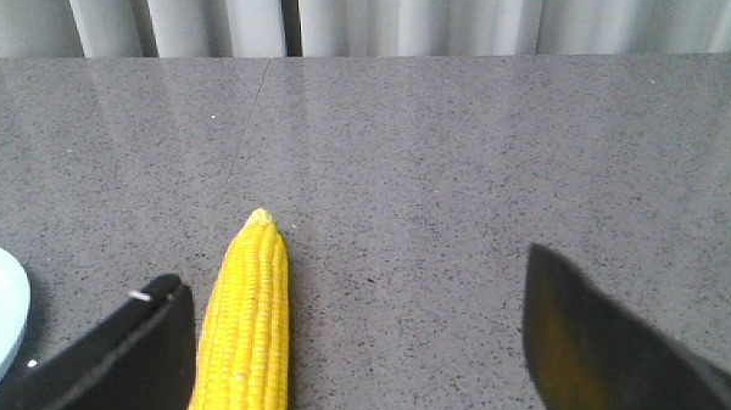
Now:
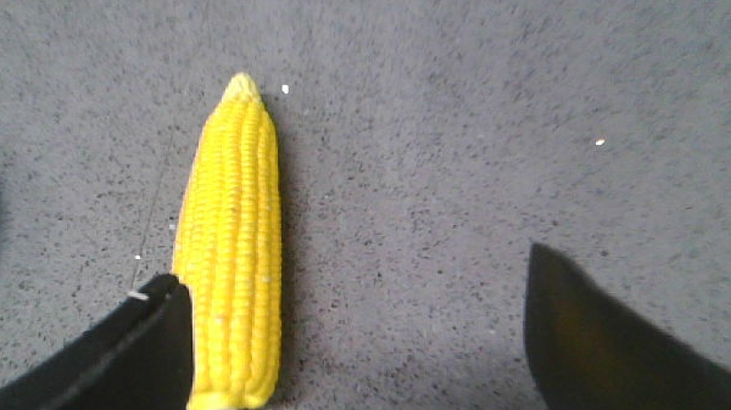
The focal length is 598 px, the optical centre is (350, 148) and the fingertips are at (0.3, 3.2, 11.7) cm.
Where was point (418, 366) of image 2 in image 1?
out of view
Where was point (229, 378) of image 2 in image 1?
out of view
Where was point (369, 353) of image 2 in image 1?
out of view
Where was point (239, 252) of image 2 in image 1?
[256, 330]
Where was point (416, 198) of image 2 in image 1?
[402, 309]
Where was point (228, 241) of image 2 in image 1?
[248, 321]
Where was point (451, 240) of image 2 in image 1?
[432, 342]
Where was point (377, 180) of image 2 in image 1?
[369, 295]
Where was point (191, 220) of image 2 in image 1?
[218, 309]
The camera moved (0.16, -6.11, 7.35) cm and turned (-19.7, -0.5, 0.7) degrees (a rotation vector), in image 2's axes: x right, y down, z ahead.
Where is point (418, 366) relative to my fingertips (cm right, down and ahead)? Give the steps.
In image 1: out of view, so can't triangulate
Depth ≈ 27.6 cm
Right of the camera = (x − centre x) × depth / focal length = (418 − 350) × 27.6 / 598 = 3.1 cm
Down from the camera = (y − centre y) × depth / focal length = (366 − 148) × 27.6 / 598 = 10.1 cm
Offset = (right, down, depth) − fingertips = (3.1, 10.1, 27.6) − (0.3, 3.2, 11.7) = (2.8, 6.9, 15.9) cm
Between the fingers? no
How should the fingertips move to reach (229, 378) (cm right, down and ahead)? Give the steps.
In image 1: out of view, so can't triangulate
Depth ≈ 23.5 cm
Right of the camera = (x − centre x) × depth / focal length = (229 − 350) × 23.5 / 598 = -4.8 cm
Down from the camera = (y − centre y) × depth / focal length = (378 − 148) × 23.5 / 598 = 9.0 cm
Offset = (right, down, depth) − fingertips = (-4.8, 9.0, 23.5) − (0.3, 3.2, 11.7) = (-5.1, 5.8, 11.8) cm
Between the fingers? no
